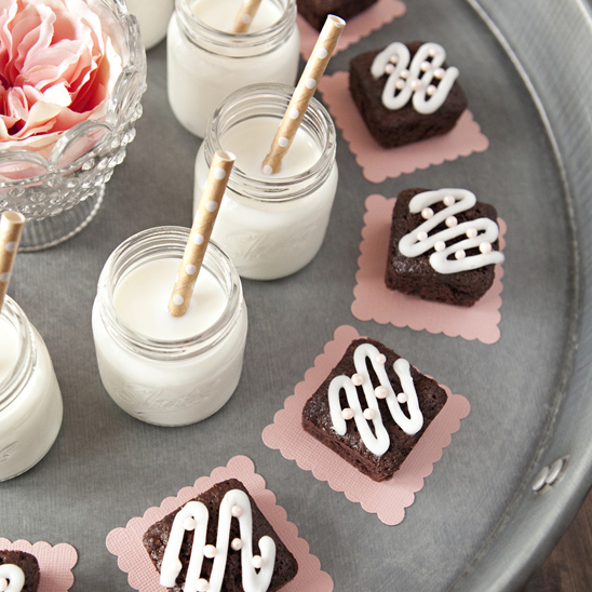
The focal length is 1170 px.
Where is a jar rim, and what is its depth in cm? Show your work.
Position in the image: (174, 252)
Opposite edges: (105, 263), (231, 325)
Span in pixels = sqrt((231 - 105)**2 + (325 - 263)**2) = 140 px
Actual span ~ 5.5 cm
Depth = focal length * actual span / span in pixels = 1170 * 5.5 / 140 = 46.0 cm
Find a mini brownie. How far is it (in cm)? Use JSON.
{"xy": [233, 565], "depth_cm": 44.6}
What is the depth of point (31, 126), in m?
0.436
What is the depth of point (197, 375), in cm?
45.4
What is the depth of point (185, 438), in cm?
48.9
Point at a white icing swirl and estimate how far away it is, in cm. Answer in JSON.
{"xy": [219, 556], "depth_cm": 44.3}
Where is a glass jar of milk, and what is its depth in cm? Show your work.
Position in the image: (161, 339)
Opposite edges: (152, 229), (180, 424)
Span in pixels = sqrt((180 - 152)**2 + (424 - 229)**2) = 197 px
Actual span ~ 7.7 cm
Depth = focal length * actual span / span in pixels = 1170 * 7.7 / 197 = 45.7 cm
